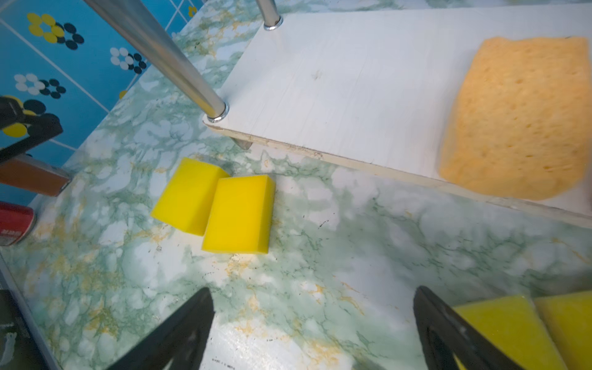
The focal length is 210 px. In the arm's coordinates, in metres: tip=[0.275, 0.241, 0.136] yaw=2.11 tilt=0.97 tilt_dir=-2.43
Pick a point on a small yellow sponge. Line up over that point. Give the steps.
Small yellow sponge: at (183, 204)
Going straight down, the gripper lands at: (341, 295)
Offset right in the image ~ -0.191 m
Offset up in the image ~ 0.097 m
Image right, in the arm's axes = (cos(yaw), sin(yaw)) = (cos(2.11), sin(2.11)) = (-0.513, 0.858)
Image up, in the arm's axes = (-sin(yaw), cos(yaw)) = (-0.858, -0.513)
Move = offset right * image right + offset up * image up = -0.191 * (-0.513, 0.858) + 0.097 * (-0.858, -0.513) = (0.015, -0.214) m
Target = tip + move = (0.275, 0.241) + (0.015, -0.214) = (0.290, 0.027) m
Length of the move = sqrt(0.015**2 + (-0.214)**2) = 0.215 m
Lined up already (within 0.02 m)? 0.215 >= 0.02, so no
